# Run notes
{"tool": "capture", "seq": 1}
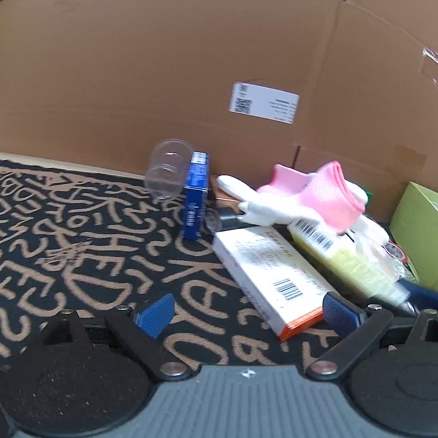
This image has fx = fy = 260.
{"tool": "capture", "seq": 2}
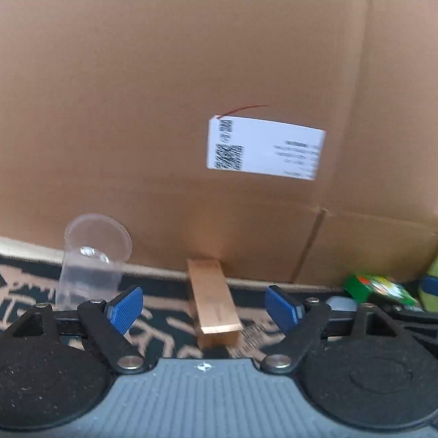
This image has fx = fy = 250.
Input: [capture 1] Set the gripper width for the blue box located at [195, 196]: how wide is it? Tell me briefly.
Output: I'd put it at 2.0 cm.
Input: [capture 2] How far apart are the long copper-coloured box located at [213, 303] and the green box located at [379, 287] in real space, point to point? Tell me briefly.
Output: I'd say 17.5 cm.
